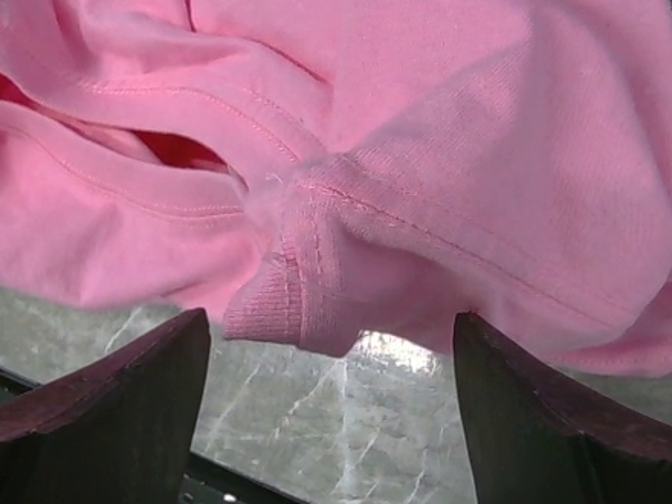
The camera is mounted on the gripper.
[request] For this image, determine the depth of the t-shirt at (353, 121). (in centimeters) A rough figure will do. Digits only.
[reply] 15
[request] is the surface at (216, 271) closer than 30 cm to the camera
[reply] yes
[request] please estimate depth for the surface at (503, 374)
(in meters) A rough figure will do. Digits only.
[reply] 0.10
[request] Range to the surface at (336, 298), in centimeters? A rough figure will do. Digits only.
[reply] 12
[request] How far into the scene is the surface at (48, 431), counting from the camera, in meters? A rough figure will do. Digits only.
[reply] 0.08
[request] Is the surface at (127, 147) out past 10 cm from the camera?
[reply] yes
